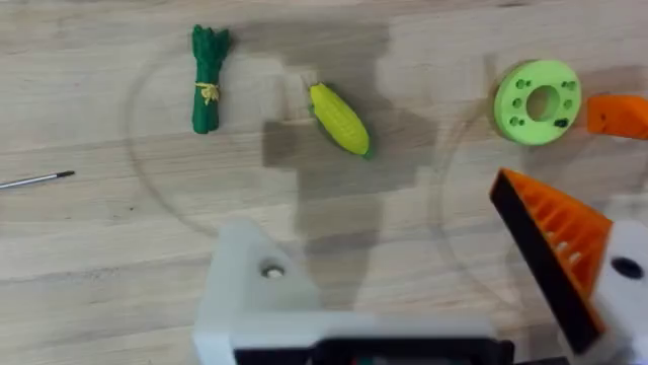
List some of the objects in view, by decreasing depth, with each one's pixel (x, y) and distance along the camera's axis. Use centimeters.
light green plastic ring: [564, 102]; 40.3 cm
orange plastic part: [624, 116]; 36.9 cm
yellow toy corn: [335, 117]; 36.8 cm
green toy vegetable bundle: [210, 48]; 35.9 cm

